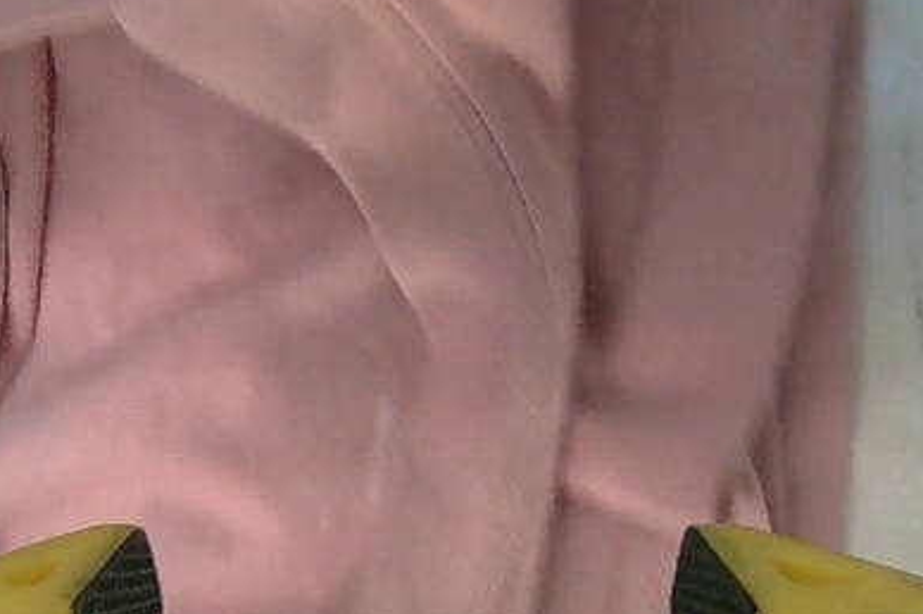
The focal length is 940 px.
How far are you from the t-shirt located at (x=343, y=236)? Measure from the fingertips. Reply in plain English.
approx 6.9 cm
